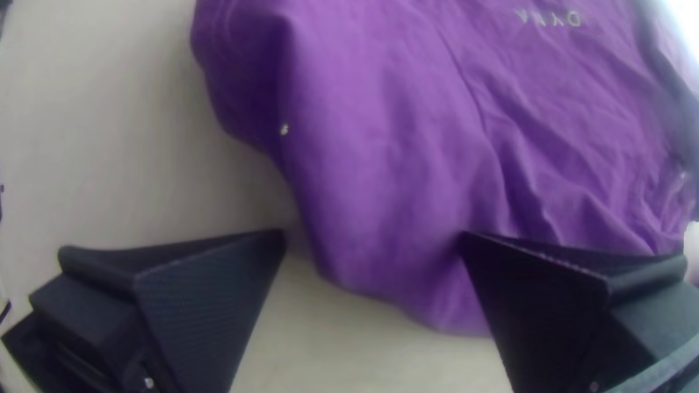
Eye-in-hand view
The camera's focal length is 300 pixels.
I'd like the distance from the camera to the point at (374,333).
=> 0.121m
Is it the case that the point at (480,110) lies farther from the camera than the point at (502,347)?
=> Yes
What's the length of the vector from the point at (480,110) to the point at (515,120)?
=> 0.019m
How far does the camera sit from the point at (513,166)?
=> 0.116m
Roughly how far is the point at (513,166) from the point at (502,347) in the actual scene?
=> 0.076m
